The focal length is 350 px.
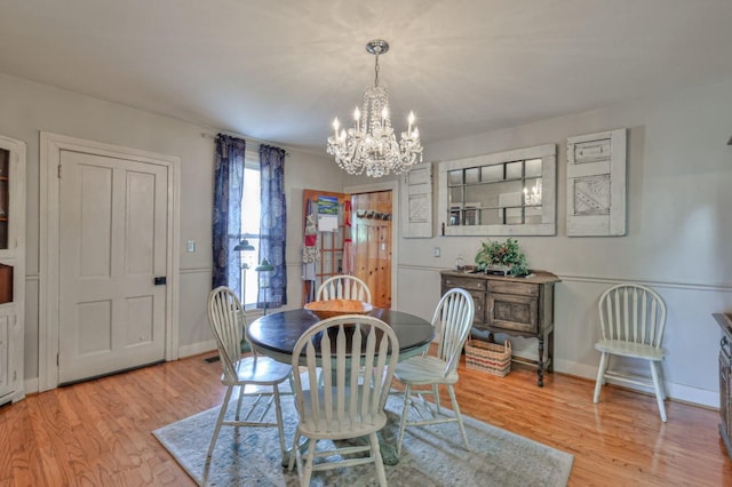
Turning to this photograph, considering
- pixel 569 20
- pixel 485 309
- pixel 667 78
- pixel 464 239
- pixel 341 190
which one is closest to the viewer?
pixel 569 20

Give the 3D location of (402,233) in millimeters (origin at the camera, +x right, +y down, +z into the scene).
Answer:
(477, -129, 4699)

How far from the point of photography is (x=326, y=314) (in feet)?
8.09

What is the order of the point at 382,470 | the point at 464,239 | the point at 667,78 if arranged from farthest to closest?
the point at 464,239
the point at 667,78
the point at 382,470

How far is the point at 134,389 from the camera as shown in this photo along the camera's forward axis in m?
3.00

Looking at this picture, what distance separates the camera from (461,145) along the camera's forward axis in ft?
13.6

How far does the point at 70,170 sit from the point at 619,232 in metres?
4.79

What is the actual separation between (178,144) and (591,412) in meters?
4.44

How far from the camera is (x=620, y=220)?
3.11 m

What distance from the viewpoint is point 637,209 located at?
3066 mm

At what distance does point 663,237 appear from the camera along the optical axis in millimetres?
2945

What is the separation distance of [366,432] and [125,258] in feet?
9.70

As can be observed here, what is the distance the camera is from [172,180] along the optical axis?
3.65m

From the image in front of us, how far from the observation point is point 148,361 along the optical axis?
3527mm

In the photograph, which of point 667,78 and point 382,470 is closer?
point 382,470

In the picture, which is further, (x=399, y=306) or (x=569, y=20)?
(x=399, y=306)

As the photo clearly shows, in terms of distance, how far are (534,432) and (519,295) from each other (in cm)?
122

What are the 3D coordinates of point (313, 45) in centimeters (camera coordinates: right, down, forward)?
(-32, -124, 221)

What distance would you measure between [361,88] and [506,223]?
2093mm

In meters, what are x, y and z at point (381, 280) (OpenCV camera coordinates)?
(0.27, 0.65, 6.17)

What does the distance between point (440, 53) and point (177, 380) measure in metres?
3.41

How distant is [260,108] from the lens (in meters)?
3.26
